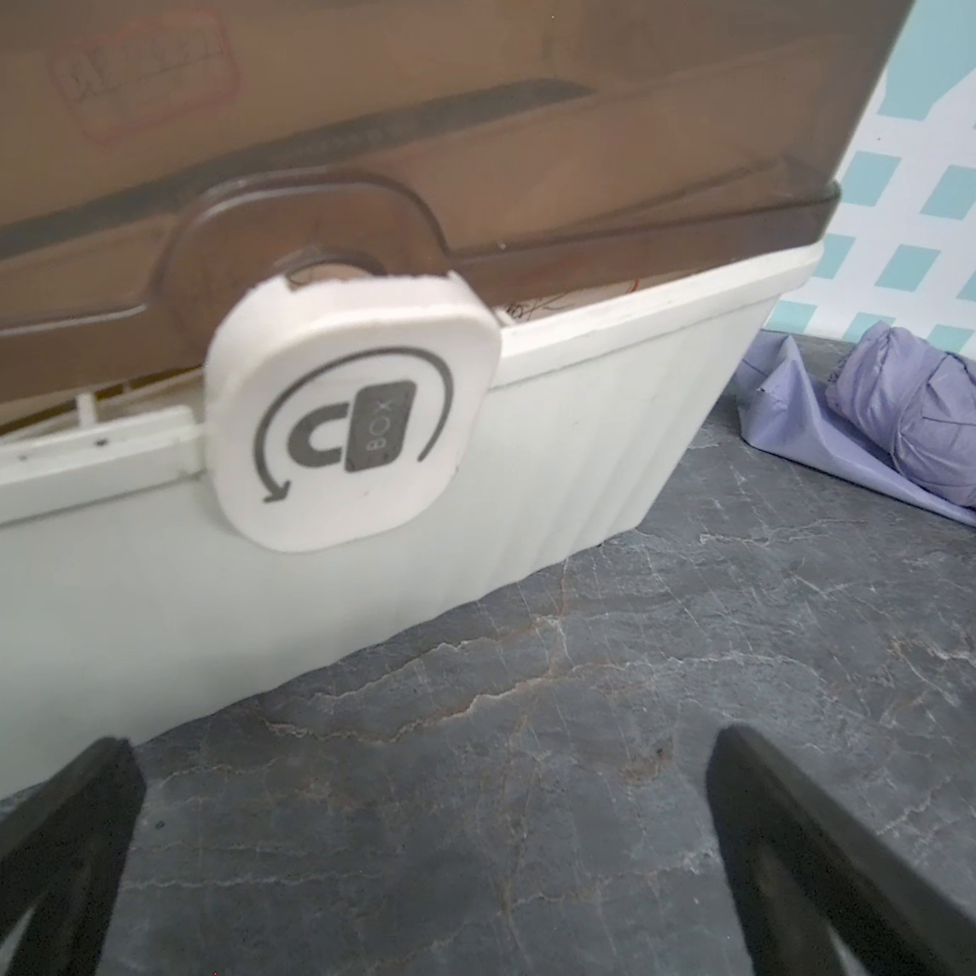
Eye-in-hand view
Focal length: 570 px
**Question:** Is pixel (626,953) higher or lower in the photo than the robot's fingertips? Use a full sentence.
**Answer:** Pixel (626,953) is lower in the photo.

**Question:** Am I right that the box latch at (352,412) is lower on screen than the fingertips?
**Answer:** No.

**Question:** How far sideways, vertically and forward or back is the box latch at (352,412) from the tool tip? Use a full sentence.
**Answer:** Seen from the gripper's frame, the fingertips reach the box latch at (352,412) by moving 0.4 inches left, 2.1 inches up and 0.7 inches forward.

